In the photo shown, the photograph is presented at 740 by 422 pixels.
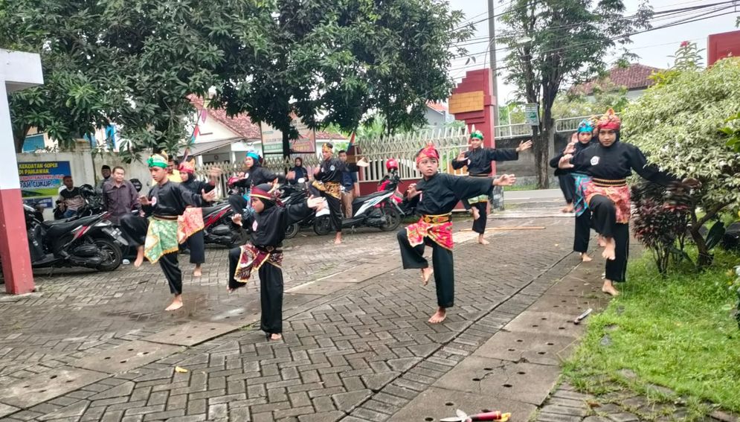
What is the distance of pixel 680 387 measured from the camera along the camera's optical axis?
3.20 meters

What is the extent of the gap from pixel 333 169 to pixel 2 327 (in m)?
5.77

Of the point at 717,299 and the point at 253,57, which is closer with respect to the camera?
the point at 717,299

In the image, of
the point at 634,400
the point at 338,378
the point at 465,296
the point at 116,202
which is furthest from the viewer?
the point at 116,202

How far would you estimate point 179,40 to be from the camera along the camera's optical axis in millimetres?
9344

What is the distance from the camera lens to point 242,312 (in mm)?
5738

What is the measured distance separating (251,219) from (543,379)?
3.10 metres

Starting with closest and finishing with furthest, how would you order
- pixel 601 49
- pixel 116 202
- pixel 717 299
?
1. pixel 717 299
2. pixel 116 202
3. pixel 601 49

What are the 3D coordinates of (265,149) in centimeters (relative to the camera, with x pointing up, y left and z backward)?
(215, 362, -1912)

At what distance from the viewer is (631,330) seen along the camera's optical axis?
421cm

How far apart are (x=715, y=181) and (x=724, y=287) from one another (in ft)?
3.12

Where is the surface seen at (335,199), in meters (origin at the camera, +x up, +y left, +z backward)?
(0.23, 0.65, -10.48)

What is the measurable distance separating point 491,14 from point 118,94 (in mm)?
13481

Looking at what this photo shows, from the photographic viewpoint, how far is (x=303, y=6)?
11438 mm

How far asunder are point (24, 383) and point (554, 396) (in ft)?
12.3

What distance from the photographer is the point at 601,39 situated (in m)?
17.7

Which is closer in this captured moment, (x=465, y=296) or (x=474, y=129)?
(x=465, y=296)

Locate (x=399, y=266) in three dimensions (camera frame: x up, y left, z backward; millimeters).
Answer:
(-754, -397, -7535)

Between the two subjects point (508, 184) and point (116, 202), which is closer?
point (508, 184)

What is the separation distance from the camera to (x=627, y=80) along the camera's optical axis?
3534 cm

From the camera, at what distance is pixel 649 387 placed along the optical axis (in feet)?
10.7

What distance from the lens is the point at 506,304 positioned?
535 centimetres

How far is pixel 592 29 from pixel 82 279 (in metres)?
16.3
